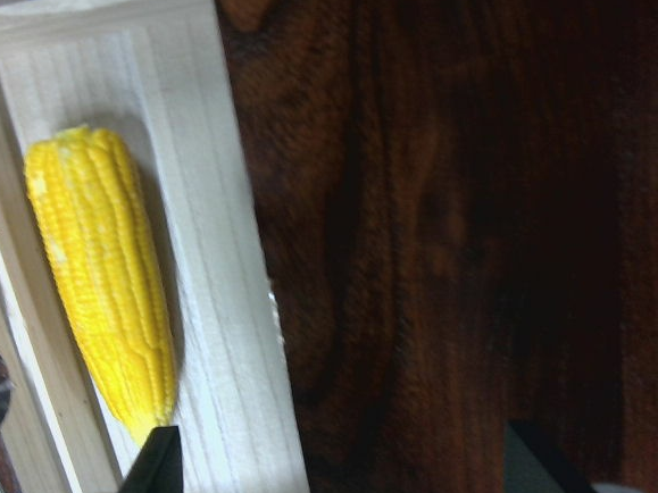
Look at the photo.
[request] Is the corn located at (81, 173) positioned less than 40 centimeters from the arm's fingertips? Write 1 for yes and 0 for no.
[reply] 1
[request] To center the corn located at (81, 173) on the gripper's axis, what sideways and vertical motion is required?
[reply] left 11.2 centimeters / up 8.1 centimeters
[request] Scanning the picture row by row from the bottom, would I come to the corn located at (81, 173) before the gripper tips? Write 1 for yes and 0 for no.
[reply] 0
